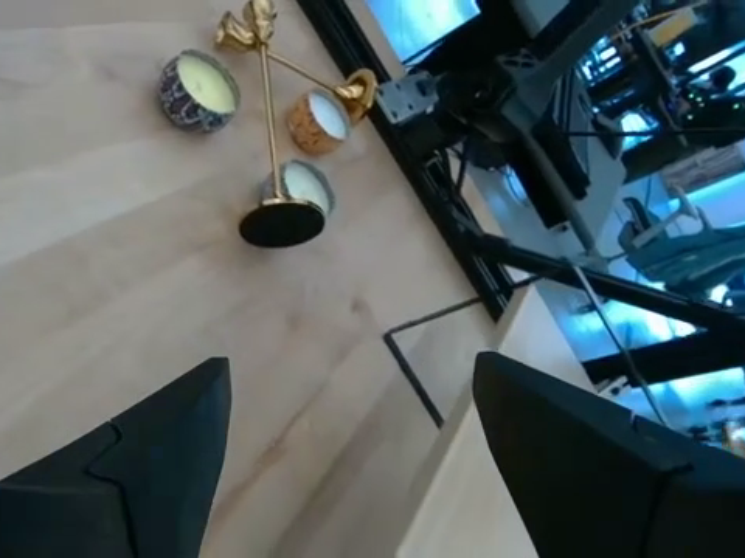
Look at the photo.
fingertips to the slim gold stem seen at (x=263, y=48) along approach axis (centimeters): 42.0
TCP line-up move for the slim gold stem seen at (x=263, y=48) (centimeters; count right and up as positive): [-4.9, +10.3]
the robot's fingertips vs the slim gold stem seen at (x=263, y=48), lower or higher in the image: lower
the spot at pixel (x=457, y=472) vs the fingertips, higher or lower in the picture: lower
